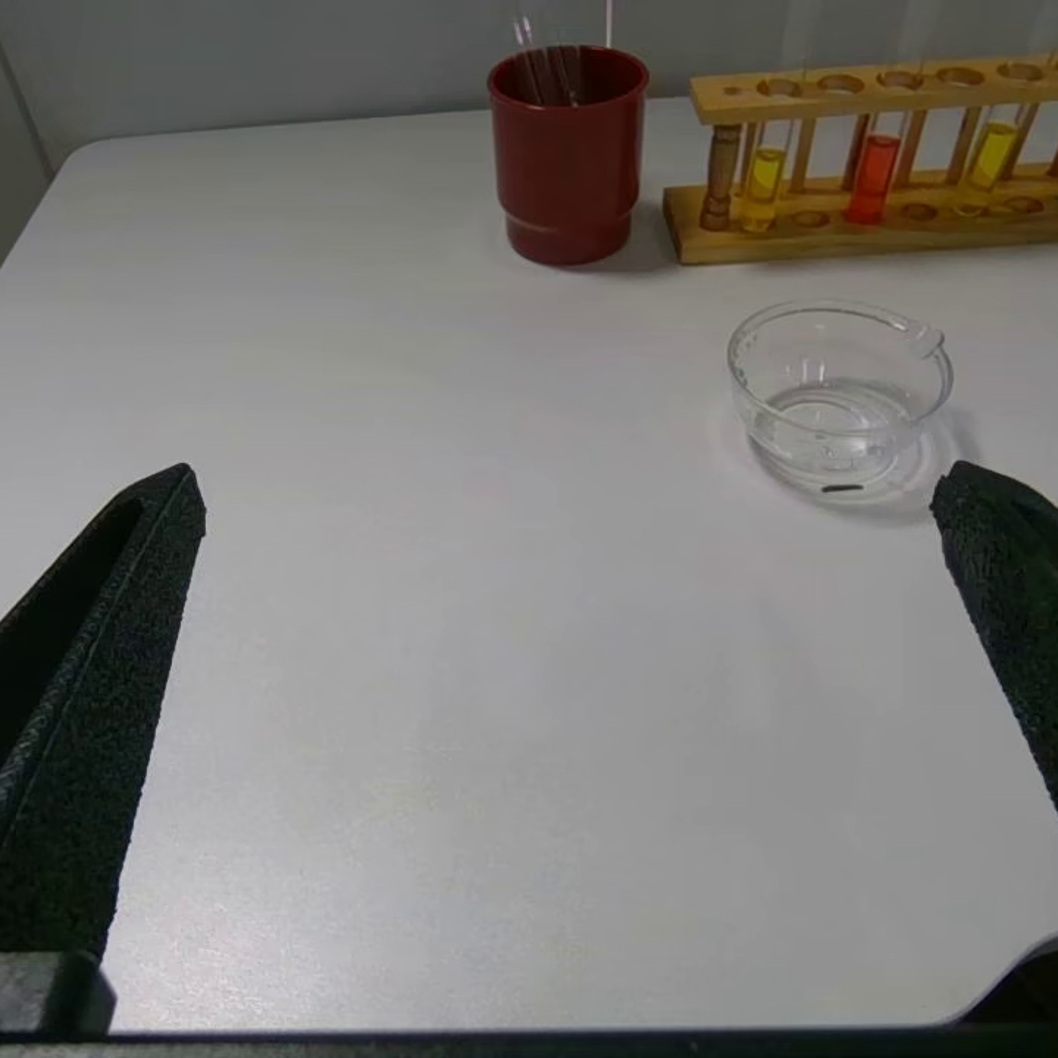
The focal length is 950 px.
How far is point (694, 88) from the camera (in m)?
0.46
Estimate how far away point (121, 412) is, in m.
0.45
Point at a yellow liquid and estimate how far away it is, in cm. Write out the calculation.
Location: (767, 159)
Opposite edges: (754, 233), (767, 147)
Size in pixels = √((767 − 754)² + (233 − 147)²) = 87 px
Real size ≈ 4.4 cm
Distance = focal length × real size ÷ size in pixels = 950 × 4.4 ÷ 87 = 48.0 cm
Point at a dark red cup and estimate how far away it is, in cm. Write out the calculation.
Location: (565, 144)
Opposite edges: (495, 162), (640, 149)
Size in pixels = √((640 − 495)² + (162 − 149)²) = 146 px
Real size ≈ 7.5 cm
Distance = focal length × real size ÷ size in pixels = 950 × 7.5 ÷ 146 = 48.8 cm
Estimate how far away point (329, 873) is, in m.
0.29
